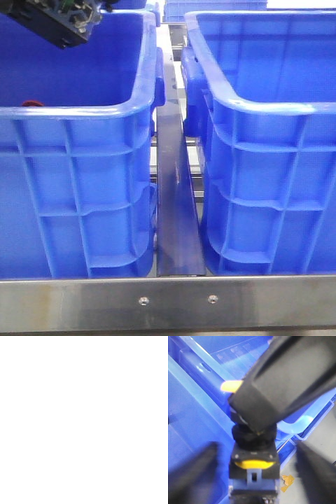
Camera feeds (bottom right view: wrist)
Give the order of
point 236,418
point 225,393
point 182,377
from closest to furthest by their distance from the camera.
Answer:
1. point 236,418
2. point 182,377
3. point 225,393

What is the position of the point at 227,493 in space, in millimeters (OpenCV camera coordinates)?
(-43, 127, 307)

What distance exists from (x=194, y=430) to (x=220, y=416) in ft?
0.30

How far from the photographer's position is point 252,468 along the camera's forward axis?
10.4 cm

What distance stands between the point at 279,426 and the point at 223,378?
0.10 meters

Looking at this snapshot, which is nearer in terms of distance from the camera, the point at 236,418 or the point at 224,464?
the point at 236,418

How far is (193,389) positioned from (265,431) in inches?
5.86

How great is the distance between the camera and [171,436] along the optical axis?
336 mm

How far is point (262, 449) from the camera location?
10.2 centimetres

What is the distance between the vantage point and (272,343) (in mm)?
86

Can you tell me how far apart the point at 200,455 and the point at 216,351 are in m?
0.47

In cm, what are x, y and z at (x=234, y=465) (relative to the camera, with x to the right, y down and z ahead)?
(-1.0, 2.7, 10.4)

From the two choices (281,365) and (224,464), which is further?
(224,464)

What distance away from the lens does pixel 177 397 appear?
25.0 cm

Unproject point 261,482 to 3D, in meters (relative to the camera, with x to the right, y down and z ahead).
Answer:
(0.006, 0.039, 0.109)

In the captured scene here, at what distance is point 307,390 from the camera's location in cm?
8.7

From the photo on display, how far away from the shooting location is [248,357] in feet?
1.80

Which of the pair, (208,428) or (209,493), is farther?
(208,428)

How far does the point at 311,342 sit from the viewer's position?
0.08 m

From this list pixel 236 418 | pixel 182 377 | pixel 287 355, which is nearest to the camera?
pixel 287 355

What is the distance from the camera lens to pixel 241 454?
0.10 meters

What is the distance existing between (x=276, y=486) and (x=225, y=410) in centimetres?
19.1

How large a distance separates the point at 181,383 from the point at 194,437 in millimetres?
108
